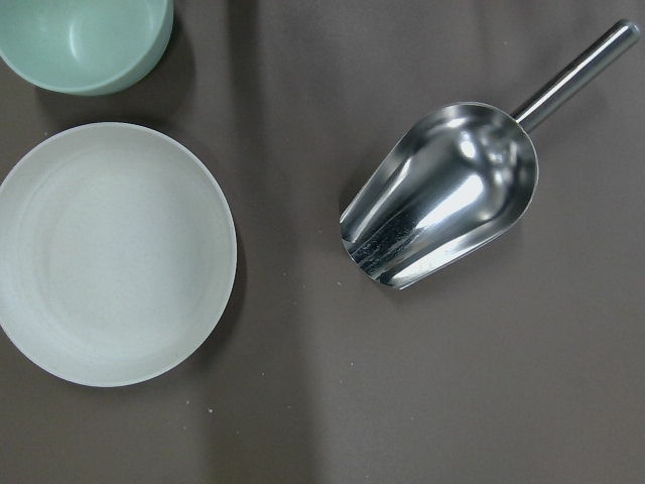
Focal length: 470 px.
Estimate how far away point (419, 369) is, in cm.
35.6
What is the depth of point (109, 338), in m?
0.373
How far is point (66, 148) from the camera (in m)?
0.362
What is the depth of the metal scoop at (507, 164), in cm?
31.7
